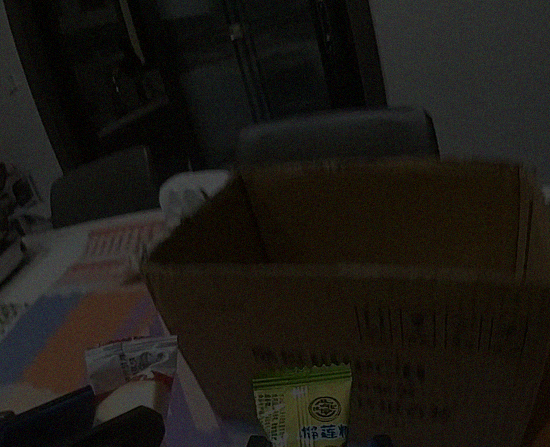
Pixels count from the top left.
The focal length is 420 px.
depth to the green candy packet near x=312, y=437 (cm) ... 10.7
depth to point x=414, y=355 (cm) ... 19.0
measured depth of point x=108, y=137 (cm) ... 219.8
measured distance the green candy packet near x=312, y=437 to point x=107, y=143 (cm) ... 234.8
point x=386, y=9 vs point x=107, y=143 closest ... point x=386, y=9
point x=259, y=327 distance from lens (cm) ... 22.6
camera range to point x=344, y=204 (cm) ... 33.1
